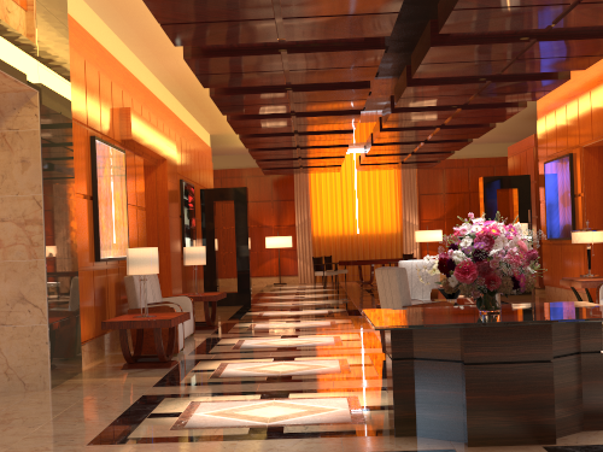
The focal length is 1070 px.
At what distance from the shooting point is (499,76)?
14.3 meters

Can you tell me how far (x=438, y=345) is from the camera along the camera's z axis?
6590 millimetres

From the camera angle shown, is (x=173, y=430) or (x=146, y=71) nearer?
(x=173, y=430)

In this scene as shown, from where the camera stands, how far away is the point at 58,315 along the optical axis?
1009 centimetres

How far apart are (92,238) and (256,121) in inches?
233

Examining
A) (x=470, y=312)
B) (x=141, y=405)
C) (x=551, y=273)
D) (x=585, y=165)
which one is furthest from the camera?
(x=551, y=273)

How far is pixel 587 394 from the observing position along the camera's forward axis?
6714mm

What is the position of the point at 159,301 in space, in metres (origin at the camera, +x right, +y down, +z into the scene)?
(-1.94, 1.04, 14.56)

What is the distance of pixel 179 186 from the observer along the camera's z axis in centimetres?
2032

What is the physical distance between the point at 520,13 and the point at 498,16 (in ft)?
0.65

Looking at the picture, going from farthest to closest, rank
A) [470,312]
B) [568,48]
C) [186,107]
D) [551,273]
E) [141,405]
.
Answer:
[186,107]
[551,273]
[568,48]
[141,405]
[470,312]

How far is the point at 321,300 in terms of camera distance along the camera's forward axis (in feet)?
76.1

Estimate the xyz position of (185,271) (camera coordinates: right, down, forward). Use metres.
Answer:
(-2.26, 0.89, 20.69)

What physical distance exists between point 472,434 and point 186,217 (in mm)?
14924

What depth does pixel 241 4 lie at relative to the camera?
9029mm

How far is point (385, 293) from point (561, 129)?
8800mm

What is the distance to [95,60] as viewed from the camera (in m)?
12.9

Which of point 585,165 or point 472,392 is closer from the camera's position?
point 472,392

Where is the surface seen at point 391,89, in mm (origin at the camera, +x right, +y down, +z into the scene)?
(1735, -2637, 20840)

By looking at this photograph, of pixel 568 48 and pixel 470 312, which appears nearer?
pixel 470 312

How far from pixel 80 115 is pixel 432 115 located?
24.9 ft

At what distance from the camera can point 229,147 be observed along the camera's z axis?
31500mm

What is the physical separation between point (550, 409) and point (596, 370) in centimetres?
58
